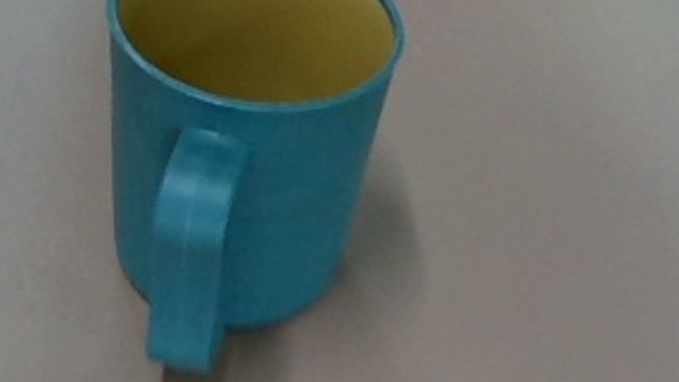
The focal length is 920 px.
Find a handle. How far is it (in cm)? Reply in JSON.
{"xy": [207, 162], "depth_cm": 22.2}
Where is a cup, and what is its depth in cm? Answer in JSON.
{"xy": [255, 46], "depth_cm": 29.2}
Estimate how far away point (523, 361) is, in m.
0.299
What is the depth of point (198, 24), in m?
0.281
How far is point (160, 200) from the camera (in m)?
0.216
